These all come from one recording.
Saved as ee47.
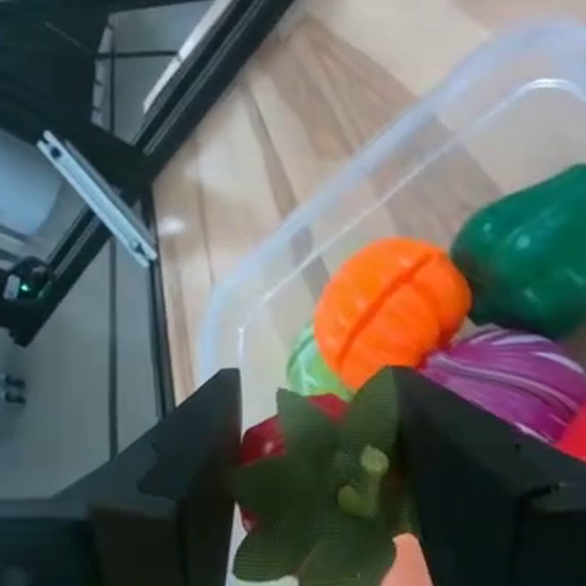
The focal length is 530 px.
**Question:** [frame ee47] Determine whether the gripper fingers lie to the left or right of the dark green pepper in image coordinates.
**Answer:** left

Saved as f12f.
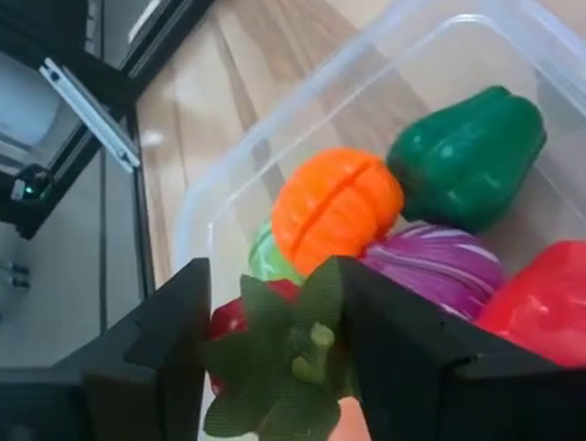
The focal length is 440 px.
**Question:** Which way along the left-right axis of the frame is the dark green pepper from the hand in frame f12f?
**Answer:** right

